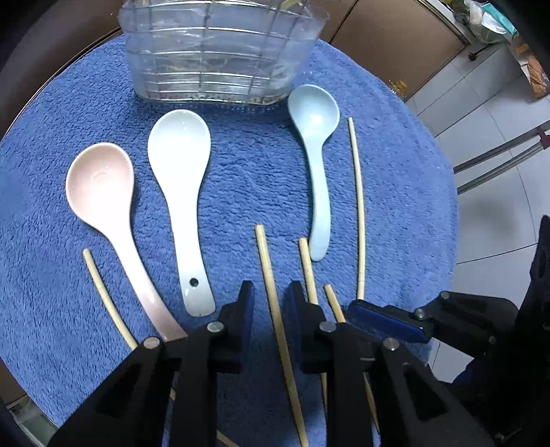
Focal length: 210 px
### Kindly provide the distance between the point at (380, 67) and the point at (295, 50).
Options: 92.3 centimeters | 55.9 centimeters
92.3 centimeters

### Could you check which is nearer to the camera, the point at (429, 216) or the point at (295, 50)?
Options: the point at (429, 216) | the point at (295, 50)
the point at (295, 50)

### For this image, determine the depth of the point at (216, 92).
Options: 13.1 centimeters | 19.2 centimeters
13.1 centimeters

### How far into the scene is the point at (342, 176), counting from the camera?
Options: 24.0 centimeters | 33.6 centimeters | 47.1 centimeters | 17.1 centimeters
17.1 centimeters

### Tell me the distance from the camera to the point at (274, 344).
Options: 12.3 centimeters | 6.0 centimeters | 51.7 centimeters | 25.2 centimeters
12.3 centimeters

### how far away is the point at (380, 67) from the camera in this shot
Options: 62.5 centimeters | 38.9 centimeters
62.5 centimeters

